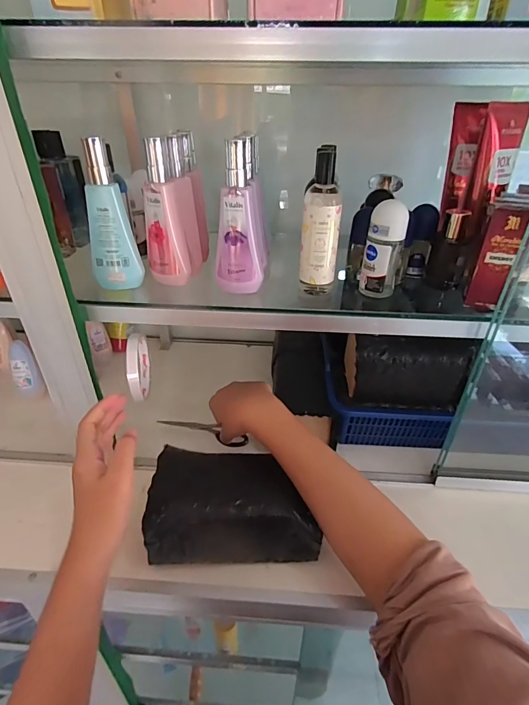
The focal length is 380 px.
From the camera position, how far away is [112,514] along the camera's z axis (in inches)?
13.23

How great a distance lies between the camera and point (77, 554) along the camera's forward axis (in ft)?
1.085

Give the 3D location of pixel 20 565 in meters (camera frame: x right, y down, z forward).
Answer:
(-0.268, 0.233, 0.425)

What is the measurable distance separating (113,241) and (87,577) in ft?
1.082

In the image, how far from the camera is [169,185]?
1.313 feet

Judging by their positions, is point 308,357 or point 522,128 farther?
point 308,357

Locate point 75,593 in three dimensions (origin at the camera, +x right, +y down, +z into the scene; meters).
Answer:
(-0.155, 0.197, 0.317)

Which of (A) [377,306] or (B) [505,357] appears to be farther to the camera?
(B) [505,357]

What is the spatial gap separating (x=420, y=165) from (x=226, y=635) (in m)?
0.951

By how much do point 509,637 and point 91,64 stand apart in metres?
0.770

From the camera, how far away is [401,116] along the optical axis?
2.153ft

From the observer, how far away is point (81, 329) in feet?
1.368

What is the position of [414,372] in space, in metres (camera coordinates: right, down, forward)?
(0.189, 0.024, 0.472)

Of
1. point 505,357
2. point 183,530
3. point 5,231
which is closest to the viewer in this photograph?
point 5,231

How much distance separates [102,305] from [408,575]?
405 millimetres

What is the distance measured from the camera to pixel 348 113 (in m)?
0.681

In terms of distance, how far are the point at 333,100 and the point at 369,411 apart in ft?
1.872

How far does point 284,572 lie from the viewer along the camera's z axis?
425 mm

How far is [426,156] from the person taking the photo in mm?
666

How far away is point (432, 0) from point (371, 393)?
0.397 m

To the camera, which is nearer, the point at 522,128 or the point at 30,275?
the point at 30,275

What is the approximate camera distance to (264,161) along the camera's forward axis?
75.2 cm

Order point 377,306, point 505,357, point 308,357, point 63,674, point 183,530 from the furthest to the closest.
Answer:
point 505,357, point 308,357, point 377,306, point 183,530, point 63,674
